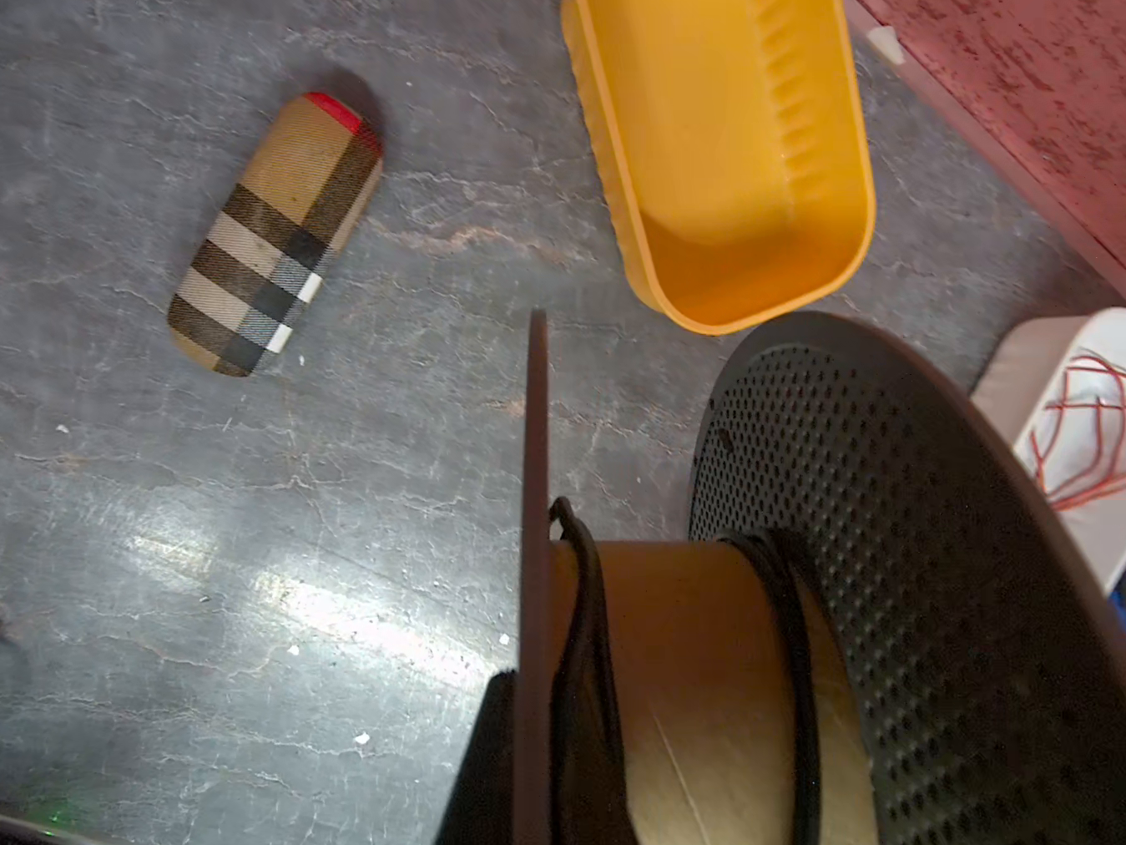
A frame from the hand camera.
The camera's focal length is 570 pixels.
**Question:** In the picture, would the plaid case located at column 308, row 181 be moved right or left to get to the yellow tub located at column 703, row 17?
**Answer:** right

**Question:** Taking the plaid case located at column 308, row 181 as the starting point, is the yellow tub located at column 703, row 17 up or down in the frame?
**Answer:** up

